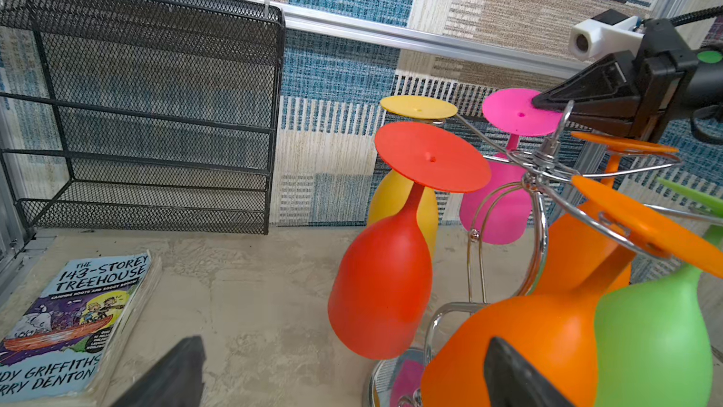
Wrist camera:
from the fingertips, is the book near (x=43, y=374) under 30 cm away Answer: Nope.
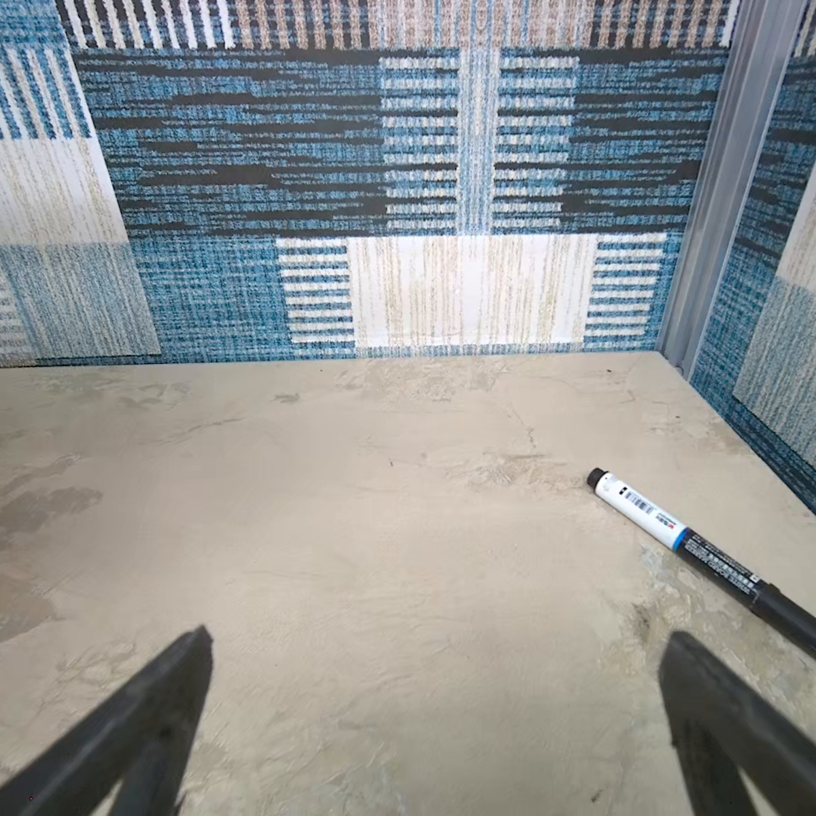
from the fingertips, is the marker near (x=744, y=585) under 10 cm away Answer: Nope.
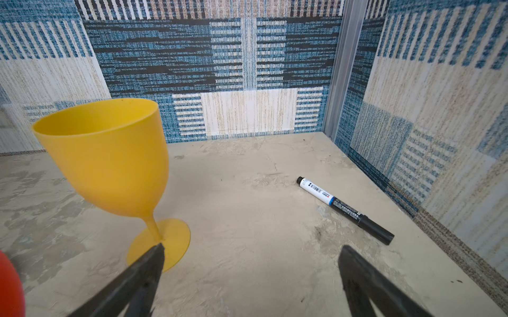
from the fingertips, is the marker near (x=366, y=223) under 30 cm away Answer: Yep.
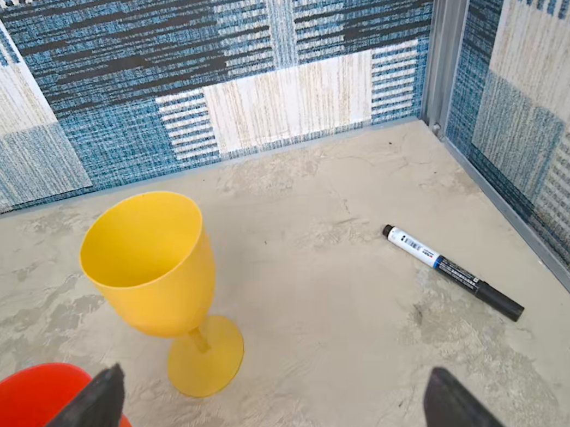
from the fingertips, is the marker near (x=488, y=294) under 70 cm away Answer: Yep.
